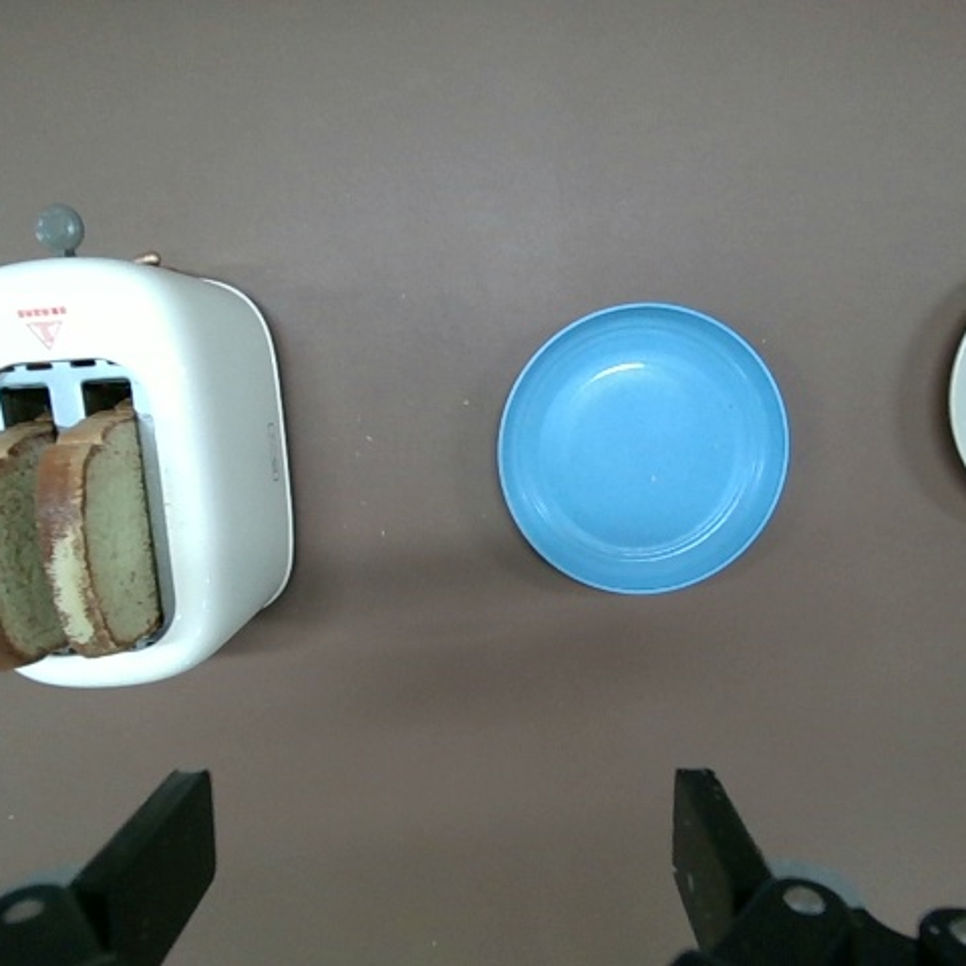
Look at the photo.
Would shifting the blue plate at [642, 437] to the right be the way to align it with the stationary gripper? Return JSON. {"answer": false}
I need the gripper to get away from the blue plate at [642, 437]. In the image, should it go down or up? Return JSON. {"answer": "down"}
